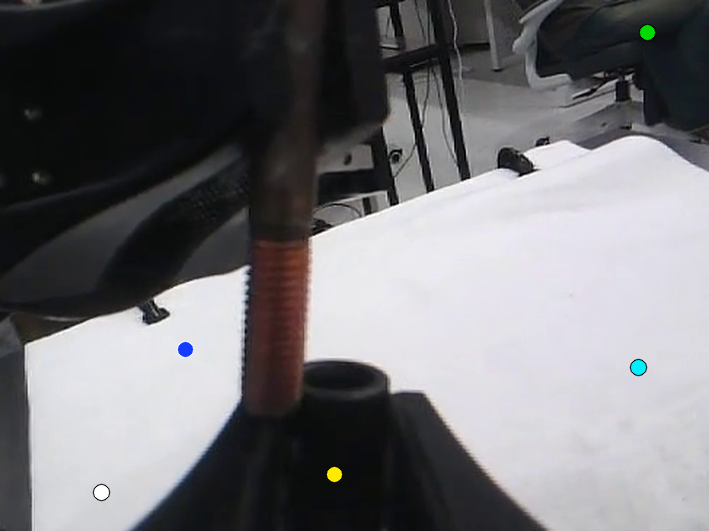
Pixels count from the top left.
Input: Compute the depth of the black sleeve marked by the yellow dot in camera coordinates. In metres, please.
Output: 0.105 m from the camera.
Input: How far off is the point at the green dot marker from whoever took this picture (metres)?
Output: It's about 2.368 m away.
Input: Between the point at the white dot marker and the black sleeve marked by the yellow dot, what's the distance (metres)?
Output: About 0.375 m, straight-line.
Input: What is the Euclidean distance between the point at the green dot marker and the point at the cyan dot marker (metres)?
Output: Roughly 2.260 m in a straight line.
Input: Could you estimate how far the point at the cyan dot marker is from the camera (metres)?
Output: About 0.425 m.
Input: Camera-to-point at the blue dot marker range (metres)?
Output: Depth: 0.570 m.
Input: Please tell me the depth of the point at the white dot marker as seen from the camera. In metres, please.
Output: Depth: 0.432 m.
